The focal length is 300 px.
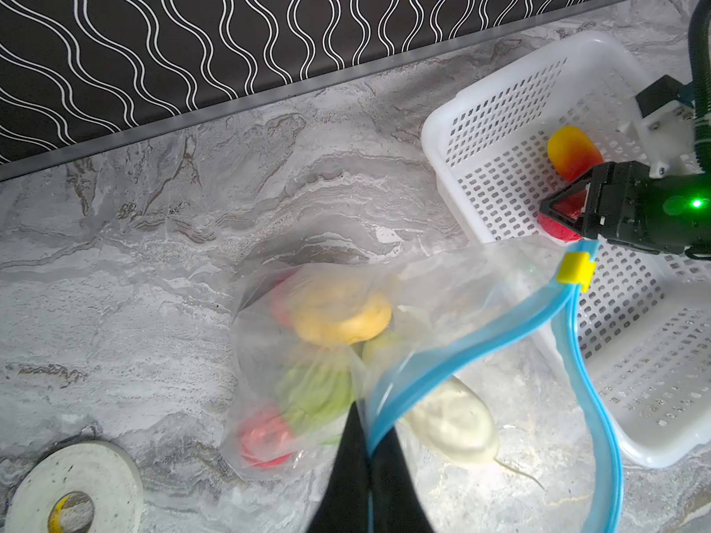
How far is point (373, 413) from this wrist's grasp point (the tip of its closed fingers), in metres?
0.01

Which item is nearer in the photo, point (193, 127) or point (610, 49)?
point (610, 49)

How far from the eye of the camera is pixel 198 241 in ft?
1.23

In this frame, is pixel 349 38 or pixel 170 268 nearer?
pixel 170 268

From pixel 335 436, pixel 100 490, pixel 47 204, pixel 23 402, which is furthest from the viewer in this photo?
pixel 47 204

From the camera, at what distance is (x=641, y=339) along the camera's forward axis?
13.16 inches

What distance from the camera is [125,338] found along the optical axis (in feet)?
1.17

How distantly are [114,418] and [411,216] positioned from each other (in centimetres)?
39.2

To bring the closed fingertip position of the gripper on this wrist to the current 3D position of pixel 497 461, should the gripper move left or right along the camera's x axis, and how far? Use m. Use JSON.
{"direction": "right", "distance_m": 0.150}

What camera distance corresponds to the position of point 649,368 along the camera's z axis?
0.982 ft

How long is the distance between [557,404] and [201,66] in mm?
582

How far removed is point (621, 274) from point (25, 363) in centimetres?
70.1

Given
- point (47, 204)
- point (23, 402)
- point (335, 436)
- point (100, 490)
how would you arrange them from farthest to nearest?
1. point (47, 204)
2. point (23, 402)
3. point (100, 490)
4. point (335, 436)

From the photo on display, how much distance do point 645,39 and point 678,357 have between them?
1.536 ft

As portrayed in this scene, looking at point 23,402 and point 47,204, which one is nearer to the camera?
point 23,402

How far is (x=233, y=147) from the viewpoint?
1.307 feet

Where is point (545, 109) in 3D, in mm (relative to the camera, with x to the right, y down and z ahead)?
(258, -199, 376)

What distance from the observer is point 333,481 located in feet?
0.22

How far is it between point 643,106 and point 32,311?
66.2 centimetres

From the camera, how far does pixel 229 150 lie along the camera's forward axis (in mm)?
398

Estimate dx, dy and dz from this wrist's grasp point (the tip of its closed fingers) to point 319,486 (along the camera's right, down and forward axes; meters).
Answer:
(-0.042, 0.169, 0.231)

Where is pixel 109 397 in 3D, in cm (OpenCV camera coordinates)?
(-26.4, 13.1, 34.6)

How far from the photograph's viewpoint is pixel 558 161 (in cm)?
36.1

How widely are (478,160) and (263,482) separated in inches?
17.07

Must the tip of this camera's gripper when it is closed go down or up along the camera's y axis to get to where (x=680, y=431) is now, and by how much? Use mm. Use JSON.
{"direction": "down", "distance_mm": 79}

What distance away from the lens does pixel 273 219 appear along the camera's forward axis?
0.38m

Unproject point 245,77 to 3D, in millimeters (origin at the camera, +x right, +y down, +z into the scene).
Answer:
(-152, -249, 414)
